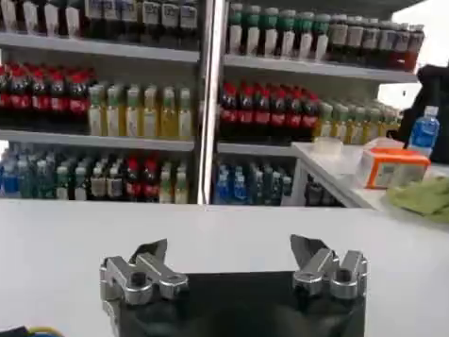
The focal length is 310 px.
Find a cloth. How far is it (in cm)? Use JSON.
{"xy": [439, 196], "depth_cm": 64.2}
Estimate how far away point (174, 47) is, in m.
1.223
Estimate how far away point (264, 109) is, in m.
1.331
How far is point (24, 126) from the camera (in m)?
1.239
